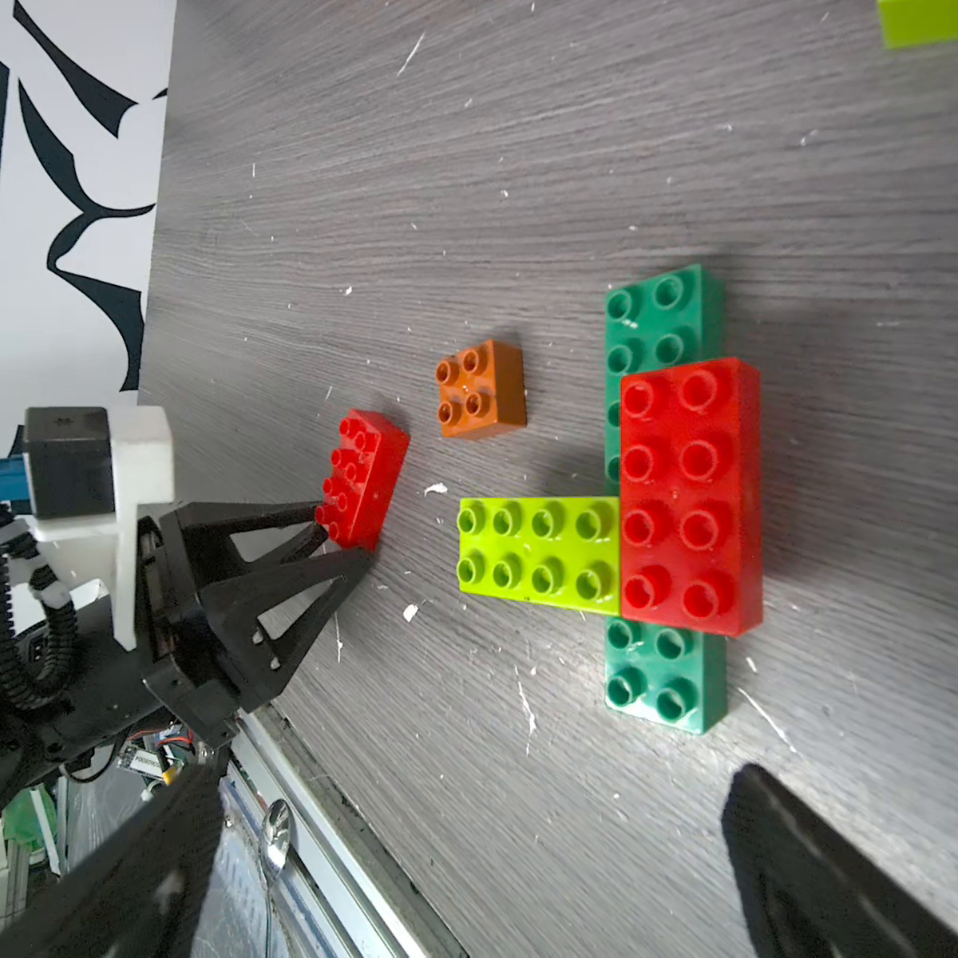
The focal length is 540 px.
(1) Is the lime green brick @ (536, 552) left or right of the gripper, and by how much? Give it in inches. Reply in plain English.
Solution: To be in line with the lime green brick @ (536, 552), the fingertips should slide 0.6 in right.
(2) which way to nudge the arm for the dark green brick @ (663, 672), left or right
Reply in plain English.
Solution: For alignment with the dark green brick @ (663, 672), the direction of travel is right.
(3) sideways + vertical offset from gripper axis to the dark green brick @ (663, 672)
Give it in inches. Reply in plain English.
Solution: To center the dark green brick @ (663, 672) on the tool axis, the gripper moves 2.1 in right and 1.3 in down.
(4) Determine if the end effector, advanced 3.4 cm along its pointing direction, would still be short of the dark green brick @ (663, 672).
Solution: yep
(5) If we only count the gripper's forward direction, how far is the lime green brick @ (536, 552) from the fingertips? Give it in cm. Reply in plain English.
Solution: The along-axis distance from the fingertips to the lime green brick @ (536, 552) works out to 8.3 cm.
